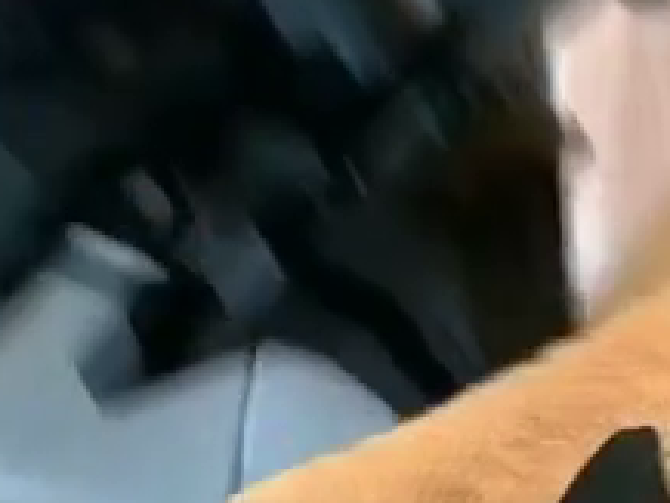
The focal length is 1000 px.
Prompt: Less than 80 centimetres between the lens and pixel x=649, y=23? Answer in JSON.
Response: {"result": true}

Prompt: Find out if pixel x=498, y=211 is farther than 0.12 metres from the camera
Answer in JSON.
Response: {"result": true}

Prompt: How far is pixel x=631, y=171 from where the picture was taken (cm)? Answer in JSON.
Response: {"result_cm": 32.8}

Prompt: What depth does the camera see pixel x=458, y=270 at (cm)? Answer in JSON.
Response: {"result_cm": 19.1}

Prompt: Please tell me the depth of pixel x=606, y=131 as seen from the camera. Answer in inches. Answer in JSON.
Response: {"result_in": 13.9}

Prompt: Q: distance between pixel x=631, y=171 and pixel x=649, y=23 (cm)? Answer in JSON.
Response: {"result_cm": 6.6}

